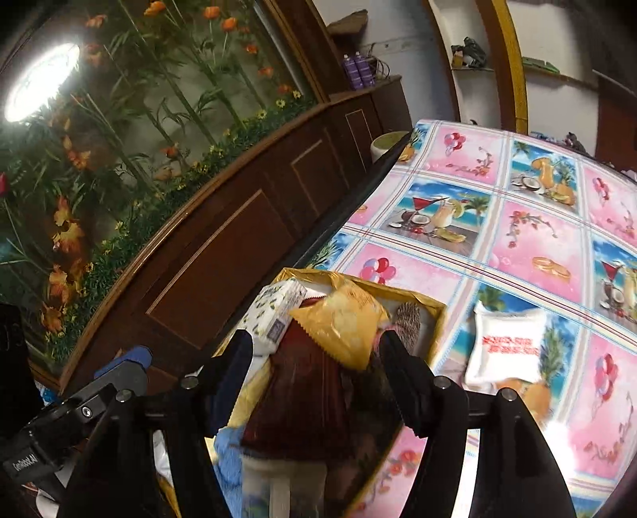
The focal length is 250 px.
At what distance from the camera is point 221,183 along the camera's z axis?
816 mm

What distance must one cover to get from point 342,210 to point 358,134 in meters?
1.06

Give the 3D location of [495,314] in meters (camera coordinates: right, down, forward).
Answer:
(0.161, 0.040, 0.175)

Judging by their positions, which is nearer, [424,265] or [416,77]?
[424,265]

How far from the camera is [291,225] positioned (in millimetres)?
1141

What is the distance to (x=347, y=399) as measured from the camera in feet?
0.49

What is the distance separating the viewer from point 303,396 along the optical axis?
14.9cm

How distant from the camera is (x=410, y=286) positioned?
0.24 m

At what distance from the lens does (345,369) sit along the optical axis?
0.16 metres

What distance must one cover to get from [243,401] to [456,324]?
19.7cm

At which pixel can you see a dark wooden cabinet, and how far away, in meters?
[239,239], 0.958 meters

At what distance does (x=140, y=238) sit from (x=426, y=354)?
0.91 metres

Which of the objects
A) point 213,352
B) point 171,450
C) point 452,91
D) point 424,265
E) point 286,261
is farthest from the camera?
point 452,91

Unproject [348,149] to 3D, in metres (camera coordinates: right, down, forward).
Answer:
(0.182, -0.662, 1.226)

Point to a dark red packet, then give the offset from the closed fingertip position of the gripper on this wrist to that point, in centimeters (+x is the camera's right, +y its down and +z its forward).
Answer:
[302,398], offset (-1.0, 4.9, 1.9)

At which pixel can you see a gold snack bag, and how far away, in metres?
(342,323), 0.169 metres

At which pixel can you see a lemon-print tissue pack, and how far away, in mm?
(274,314), 198 mm

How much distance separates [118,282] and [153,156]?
1.521 ft

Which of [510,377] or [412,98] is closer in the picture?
[510,377]

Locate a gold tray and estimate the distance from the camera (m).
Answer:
(434,311), 0.172 m

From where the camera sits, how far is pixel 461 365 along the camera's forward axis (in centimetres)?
16.9

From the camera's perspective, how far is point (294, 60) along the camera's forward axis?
86.1 centimetres
